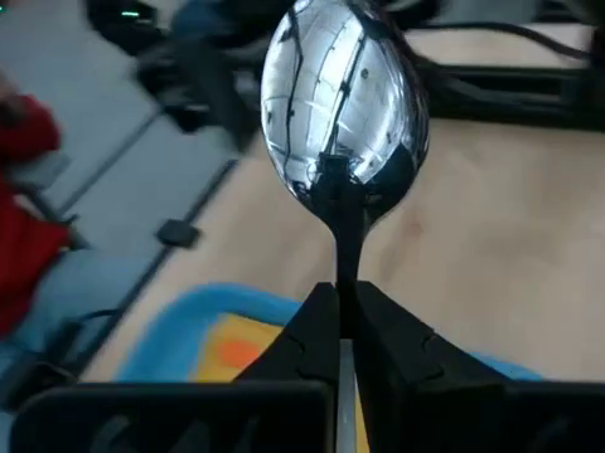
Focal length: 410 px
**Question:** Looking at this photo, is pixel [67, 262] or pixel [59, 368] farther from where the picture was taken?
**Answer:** pixel [67, 262]

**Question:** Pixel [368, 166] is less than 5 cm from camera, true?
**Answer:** no

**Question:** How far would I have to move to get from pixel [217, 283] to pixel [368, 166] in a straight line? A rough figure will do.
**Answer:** roughly 32 cm

